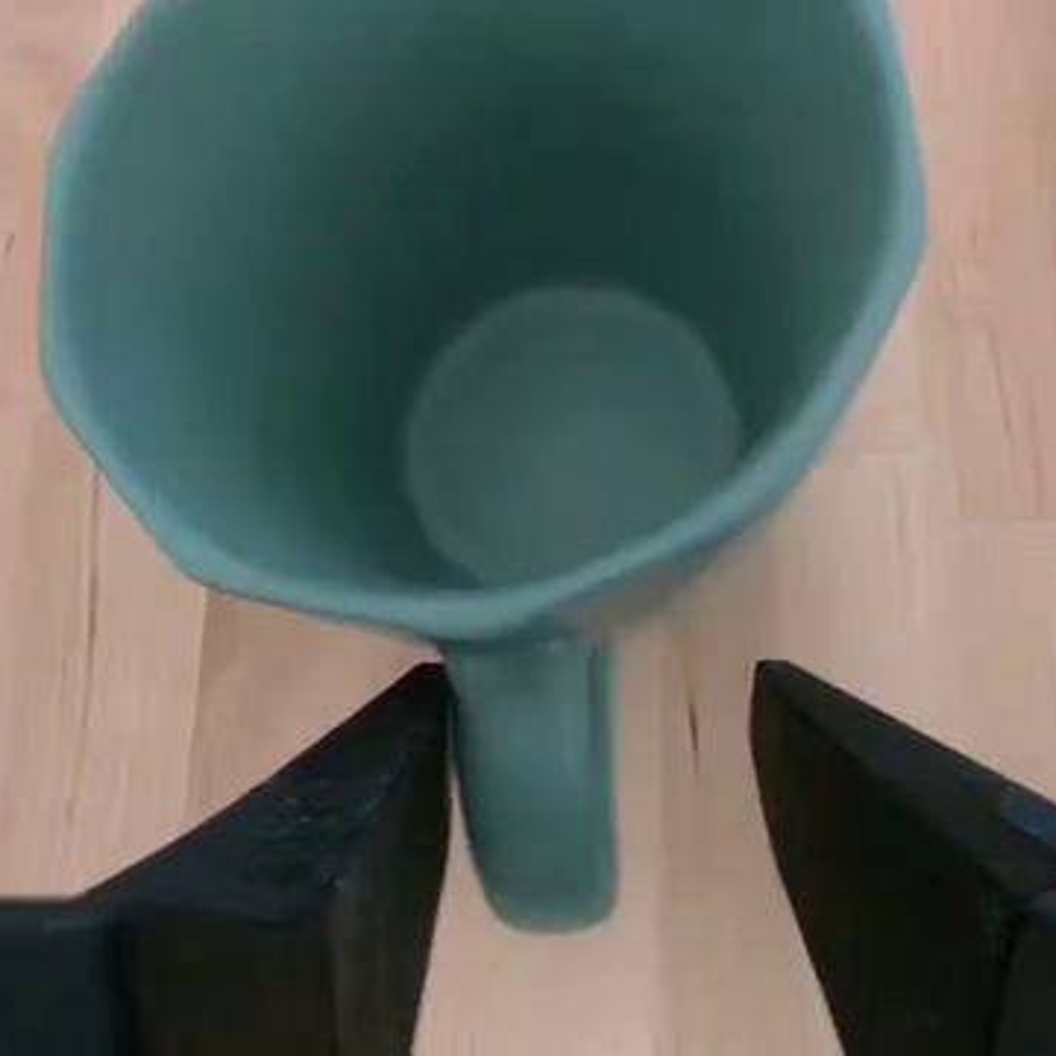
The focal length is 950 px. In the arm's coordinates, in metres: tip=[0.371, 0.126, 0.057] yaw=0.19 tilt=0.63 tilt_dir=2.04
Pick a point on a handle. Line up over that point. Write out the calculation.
Handle: pixel (535, 723)
Where the gripper would land: (619, 694)
Error right in the picture ≈ -0.007 m
Error up in the picture ≈ -0.004 m
Picture right, in the arm's axes = (cos(yaw), sin(yaw)) = (cos(0.19), sin(0.19)) = (0.982, 0.189)
Picture up, in the arm's axes = (-sin(yaw), cos(yaw)) = (-0.189, 0.982)
Move = error right × picture right + error up × picture up = -0.007 × (0.982, 0.189) + (-0.004) × (-0.189, 0.982) = (-0.006, -0.005) m
New position = tip + move = (0.371, 0.126) + (-0.006, -0.005) = (0.365, 0.121) m
Distance to move = √((-0.006)² + (-0.005)²) = 0.008 m
Lined up to begin with (within 0.02 m)? 0.008 < 0.02, so yes
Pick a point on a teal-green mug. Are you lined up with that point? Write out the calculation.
Teal-green mug: pixel (488, 244)
Where the gripper would land: (619, 694)
Error right in the picture ≈ -0.024 m
Error up in the picture ≈ 0.081 m
Picture right, in the arm's axes = (cos(yaw), sin(yaw)) = (cos(0.19), sin(0.19)) = (0.982, 0.189)
Picture up, in the arm's axes = (-sin(yaw), cos(yaw)) = (-0.189, 0.982)
Move = error right × picture right + error up × picture up = -0.024 × (0.982, 0.189) + 0.081 × (-0.189, 0.982) = (-0.039, 0.075) m
New position = tip + move = (0.371, 0.126) + (-0.039, 0.075) = (0.332, 0.201) m
Distance to move = √((-0.039)² + 0.075²) = 0.085 m
Lined up (within 0.02 m)? 0.085 ≥ 0.02, so no
